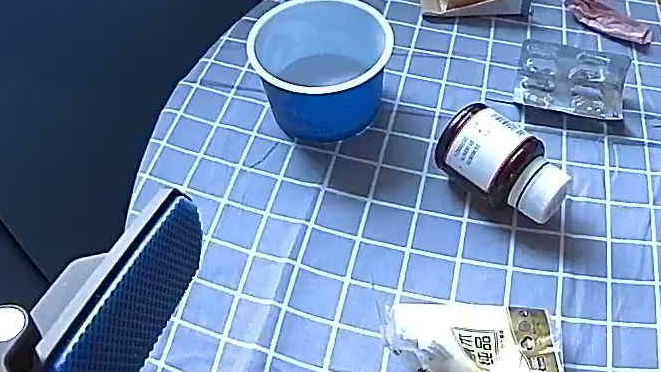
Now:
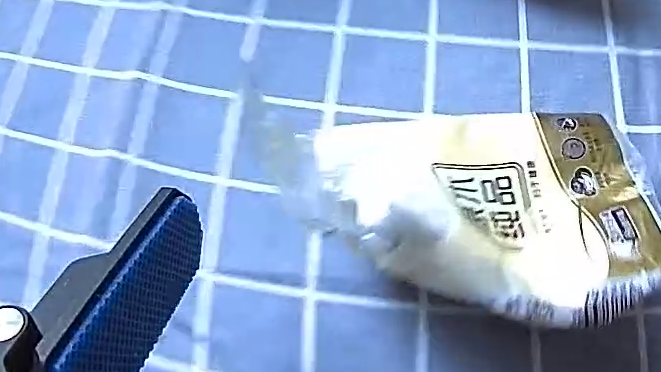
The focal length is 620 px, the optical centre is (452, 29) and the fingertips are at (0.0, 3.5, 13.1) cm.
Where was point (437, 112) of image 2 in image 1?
[457, 300]
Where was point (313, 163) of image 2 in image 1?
[391, 321]
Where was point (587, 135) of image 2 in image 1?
[533, 320]
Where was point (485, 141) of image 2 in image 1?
[480, 318]
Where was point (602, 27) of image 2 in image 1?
[557, 261]
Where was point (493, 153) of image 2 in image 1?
[483, 324]
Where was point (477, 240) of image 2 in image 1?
[468, 361]
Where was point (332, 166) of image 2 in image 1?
[401, 324]
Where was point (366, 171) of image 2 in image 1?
[417, 327]
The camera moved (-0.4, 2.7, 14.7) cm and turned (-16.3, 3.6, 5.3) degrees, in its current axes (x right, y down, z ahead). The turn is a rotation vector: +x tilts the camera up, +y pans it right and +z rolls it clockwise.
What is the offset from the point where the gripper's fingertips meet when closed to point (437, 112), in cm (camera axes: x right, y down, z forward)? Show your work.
In image 1: (457, 300)
Lens distortion: too large to triangulate
Depth ≈ 16.8 cm
Right of the camera = (x - centre x) × depth / focal length = (437 - 452) × 16.8 / 620 = -0.4 cm
Down from the camera = (y - centre y) × depth / focal length = (112 - 29) × 16.8 / 620 = 2.2 cm
From the fingertips = (right, down, depth) - fingertips = (-0.4, 2.2, 16.8) - (0.0, 3.5, 13.1) = (-0.4, -1.3, 3.7) cm
If I closed now, would that point be between the fingertips? no
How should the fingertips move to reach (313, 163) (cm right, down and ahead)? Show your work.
In image 1: (391, 321)
Lens distortion: large, but it has little effect on this depth
Corrected for the turn = (391, 321) rotated by (16.3, -3.6, -5.3) degrees = (376, 133)
Parallax in x = 376 - 313 = 63 px
Pixels from centre = 376 - 452 = -76 px
Depth = (focal length × move right - pixels from centre × move ahead) / parallax = (620 × (-0.4) - (-76) × 14.7) / 63 = (-248 - (-1117.2)) / 63 = 869.2 / 63 = 13.8 cm
Right of the camera ≈ -3.2 cm
Down from the camera ≈ 3.1 cm
From the fingertips = (right, down, depth) - fingertips = (-3.2, 3.1, 13.8) - (0.0, 3.5, 13.1) = (-3.2, -0.4, 0.7) cm
If I closed now, would that point be between the fingertips? maybe
